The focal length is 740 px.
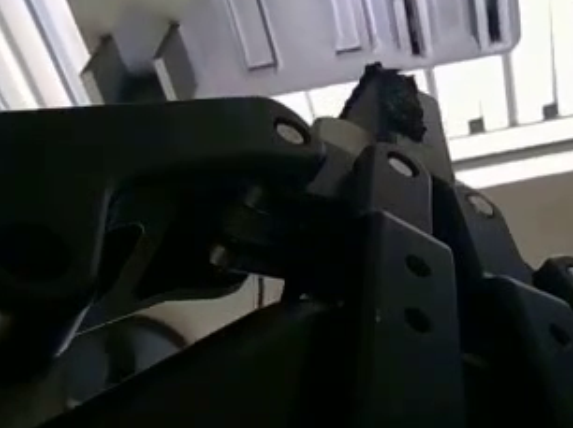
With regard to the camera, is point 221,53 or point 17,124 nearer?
point 17,124

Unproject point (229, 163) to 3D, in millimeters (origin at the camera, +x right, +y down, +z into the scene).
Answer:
(-7, -7, 100)

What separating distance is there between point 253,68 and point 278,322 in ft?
0.934

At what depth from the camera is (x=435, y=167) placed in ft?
0.422

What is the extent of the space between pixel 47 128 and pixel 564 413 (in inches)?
2.58

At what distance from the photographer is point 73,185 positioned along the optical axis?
8.3 centimetres

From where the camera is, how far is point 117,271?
9.7 centimetres

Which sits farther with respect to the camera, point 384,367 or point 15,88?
point 15,88

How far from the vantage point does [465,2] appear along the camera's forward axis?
0.332 m

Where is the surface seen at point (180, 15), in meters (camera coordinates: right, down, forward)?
(-0.049, -0.093, 0.347)

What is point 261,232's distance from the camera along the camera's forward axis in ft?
0.352

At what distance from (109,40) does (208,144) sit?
0.276 m

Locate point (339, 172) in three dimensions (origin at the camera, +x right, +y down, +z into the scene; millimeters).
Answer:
(9, -7, 116)

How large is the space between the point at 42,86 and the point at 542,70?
0.254 meters

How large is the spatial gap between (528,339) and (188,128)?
0.168 ft

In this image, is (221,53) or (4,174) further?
(221,53)

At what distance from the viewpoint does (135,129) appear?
95mm

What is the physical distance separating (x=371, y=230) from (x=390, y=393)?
0.091ft

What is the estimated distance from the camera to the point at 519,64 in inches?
14.19

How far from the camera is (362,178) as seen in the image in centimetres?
11.2

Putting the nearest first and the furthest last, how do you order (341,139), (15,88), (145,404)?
(145,404) < (341,139) < (15,88)

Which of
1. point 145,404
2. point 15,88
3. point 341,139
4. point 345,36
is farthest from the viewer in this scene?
point 15,88

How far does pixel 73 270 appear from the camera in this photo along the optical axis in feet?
0.246
